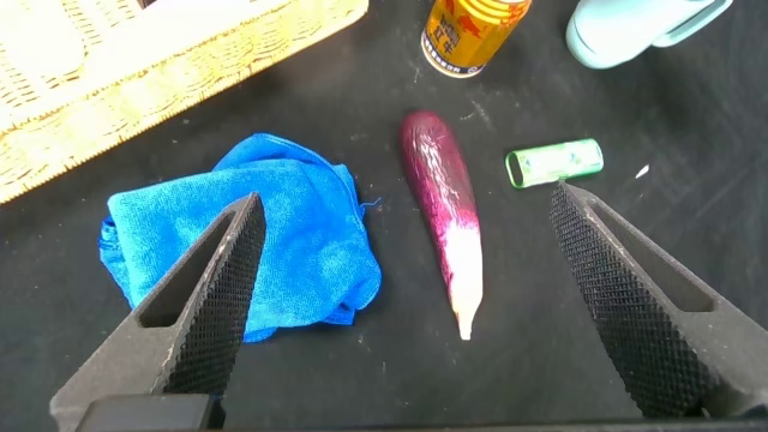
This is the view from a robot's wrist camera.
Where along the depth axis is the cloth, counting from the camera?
Depth: 9.6 inches.
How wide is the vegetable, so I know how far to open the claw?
Probably around 1.4 inches.
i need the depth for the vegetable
Depth: 11.0 inches.
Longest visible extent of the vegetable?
5.9 inches.
